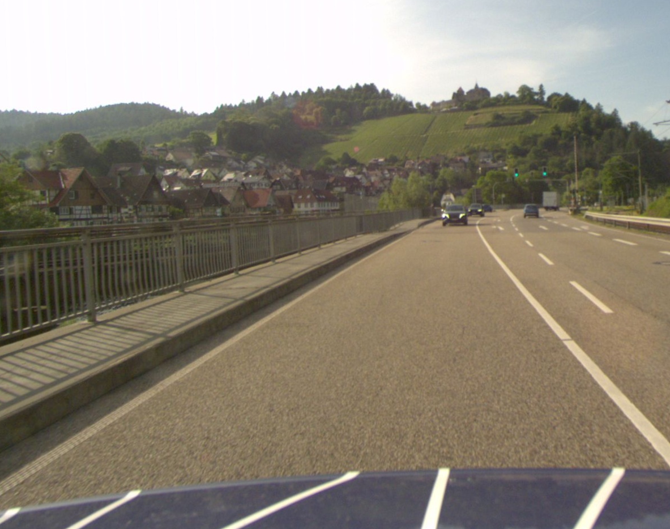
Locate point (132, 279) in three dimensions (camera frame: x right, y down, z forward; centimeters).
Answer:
(-274, 17, 820)

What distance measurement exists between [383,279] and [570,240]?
10.8 metres

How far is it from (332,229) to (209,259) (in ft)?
32.1

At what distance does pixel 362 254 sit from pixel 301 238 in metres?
2.31

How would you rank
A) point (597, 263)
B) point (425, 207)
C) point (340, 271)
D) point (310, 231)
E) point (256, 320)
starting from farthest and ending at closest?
point (425, 207), point (310, 231), point (340, 271), point (597, 263), point (256, 320)

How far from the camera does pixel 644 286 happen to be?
8.47 m

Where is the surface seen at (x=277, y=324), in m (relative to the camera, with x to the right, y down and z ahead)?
(-0.74, 0.85, 7.98)

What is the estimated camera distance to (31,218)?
52881 mm

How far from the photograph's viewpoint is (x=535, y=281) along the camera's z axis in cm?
966

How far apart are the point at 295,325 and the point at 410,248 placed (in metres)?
12.7

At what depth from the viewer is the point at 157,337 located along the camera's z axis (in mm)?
6904

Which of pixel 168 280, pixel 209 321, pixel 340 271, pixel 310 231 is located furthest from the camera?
pixel 310 231

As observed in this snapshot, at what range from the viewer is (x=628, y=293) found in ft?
26.4

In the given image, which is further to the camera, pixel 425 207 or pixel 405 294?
pixel 425 207

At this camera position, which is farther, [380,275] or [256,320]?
[380,275]

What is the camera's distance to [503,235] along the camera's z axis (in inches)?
925

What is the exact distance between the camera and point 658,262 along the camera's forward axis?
37.9 ft

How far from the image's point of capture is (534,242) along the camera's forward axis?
18.8m

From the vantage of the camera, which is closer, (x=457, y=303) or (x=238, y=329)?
(x=238, y=329)

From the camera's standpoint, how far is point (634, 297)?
25.2ft

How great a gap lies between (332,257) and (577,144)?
217 ft

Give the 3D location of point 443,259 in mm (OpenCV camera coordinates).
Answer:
(3185, -137, 14489)

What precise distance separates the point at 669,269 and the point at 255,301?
339 inches
